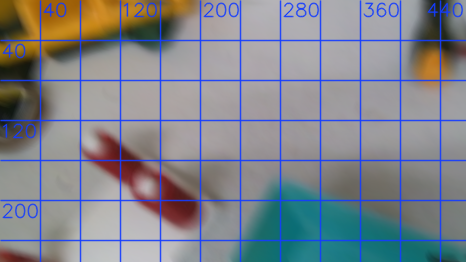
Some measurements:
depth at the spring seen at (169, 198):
0.251 metres
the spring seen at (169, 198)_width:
0.026 metres
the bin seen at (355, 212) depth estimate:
0.186 metres
